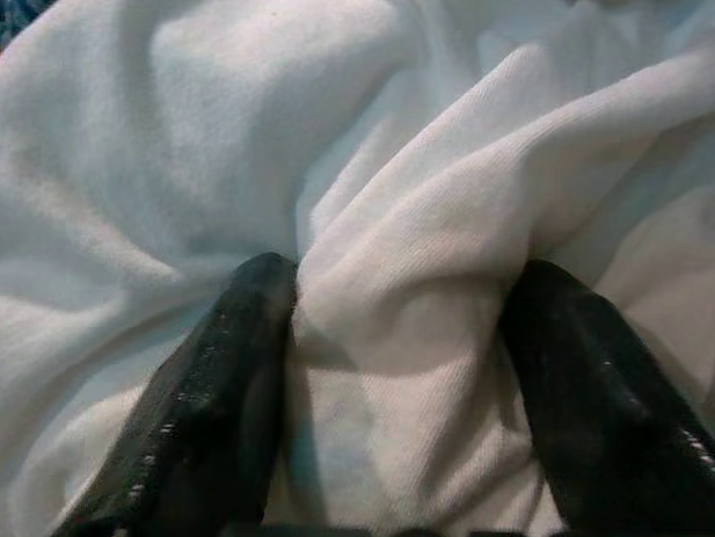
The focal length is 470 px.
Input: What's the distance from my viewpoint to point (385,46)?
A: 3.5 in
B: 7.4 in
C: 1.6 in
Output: A: 3.5 in
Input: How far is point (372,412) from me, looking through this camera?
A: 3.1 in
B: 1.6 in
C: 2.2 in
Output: A: 3.1 in
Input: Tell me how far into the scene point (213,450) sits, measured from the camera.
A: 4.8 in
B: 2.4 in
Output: B: 2.4 in
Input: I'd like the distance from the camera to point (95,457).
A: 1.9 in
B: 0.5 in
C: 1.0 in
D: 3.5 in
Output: D: 3.5 in
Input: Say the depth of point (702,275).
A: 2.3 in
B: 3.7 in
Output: B: 3.7 in
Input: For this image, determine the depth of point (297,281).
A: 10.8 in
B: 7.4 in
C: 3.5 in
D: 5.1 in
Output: C: 3.5 in
